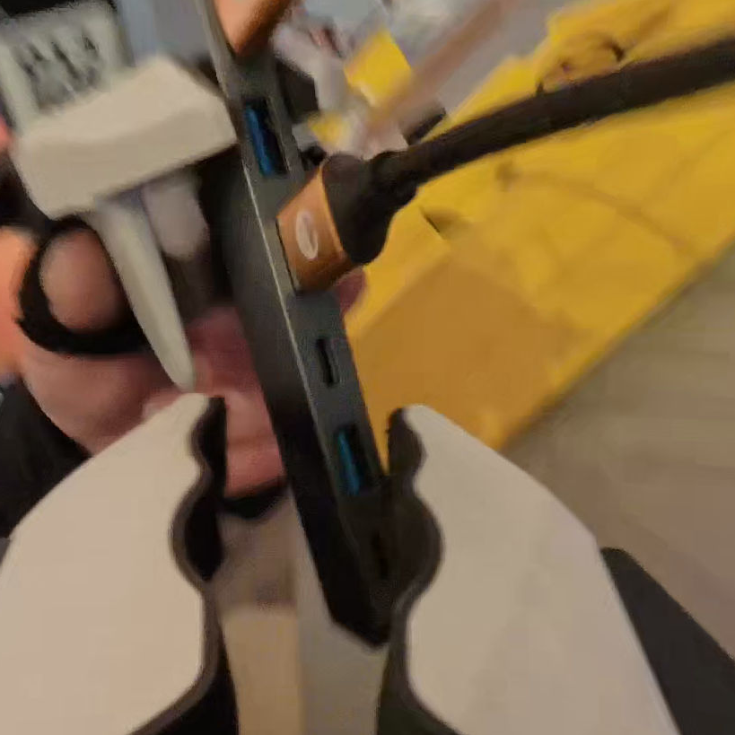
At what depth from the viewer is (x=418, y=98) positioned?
1.748 meters

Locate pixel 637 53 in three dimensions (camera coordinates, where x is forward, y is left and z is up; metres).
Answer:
(0.470, -0.153, 0.176)

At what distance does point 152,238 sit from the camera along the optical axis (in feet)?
0.459

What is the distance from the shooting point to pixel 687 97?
7.7 centimetres

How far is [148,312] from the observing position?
0.487ft

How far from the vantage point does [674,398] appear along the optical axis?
0.316 meters

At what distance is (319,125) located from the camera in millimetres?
141

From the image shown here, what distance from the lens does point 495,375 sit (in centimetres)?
36.1

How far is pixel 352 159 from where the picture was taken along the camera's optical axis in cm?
9.7

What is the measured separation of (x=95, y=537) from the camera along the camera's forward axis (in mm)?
87
